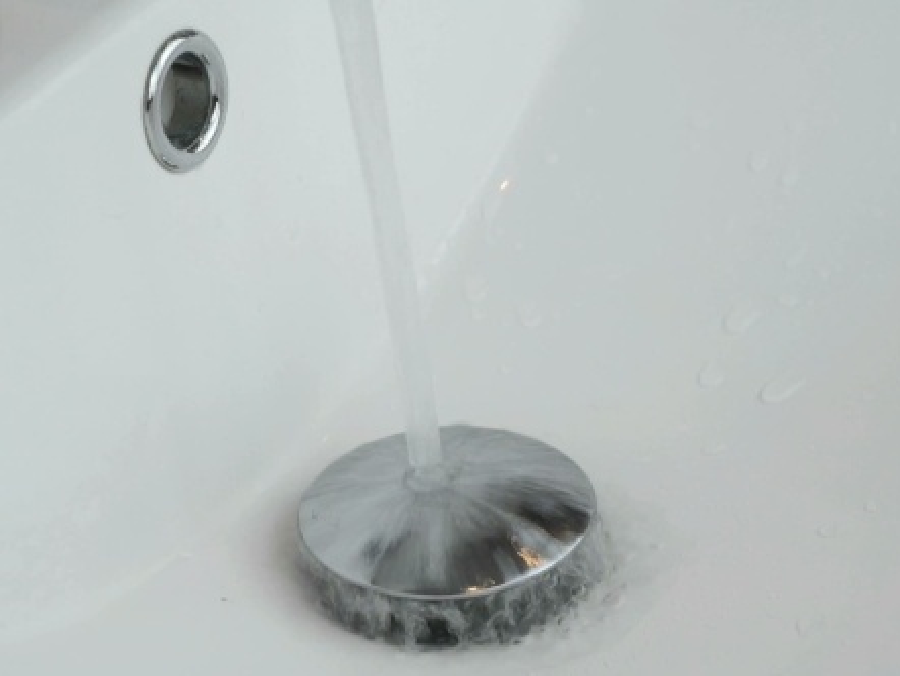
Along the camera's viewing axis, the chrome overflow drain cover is 19.4 in out.
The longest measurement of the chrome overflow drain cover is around 1.1 in.
